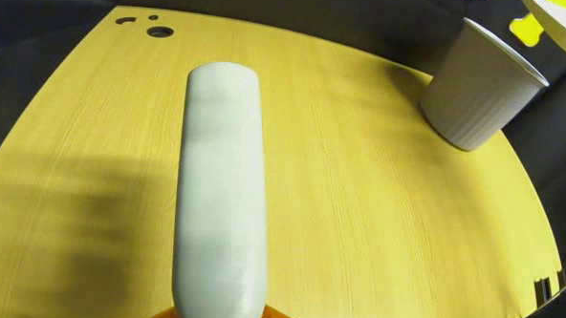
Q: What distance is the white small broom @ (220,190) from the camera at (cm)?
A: 11.4
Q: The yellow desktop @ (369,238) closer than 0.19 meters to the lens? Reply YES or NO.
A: NO
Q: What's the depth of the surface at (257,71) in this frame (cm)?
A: 52.2
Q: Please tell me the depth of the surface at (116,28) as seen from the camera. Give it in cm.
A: 49.7
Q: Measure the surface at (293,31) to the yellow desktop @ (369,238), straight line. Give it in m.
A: 0.561
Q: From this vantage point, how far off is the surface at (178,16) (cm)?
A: 59.1
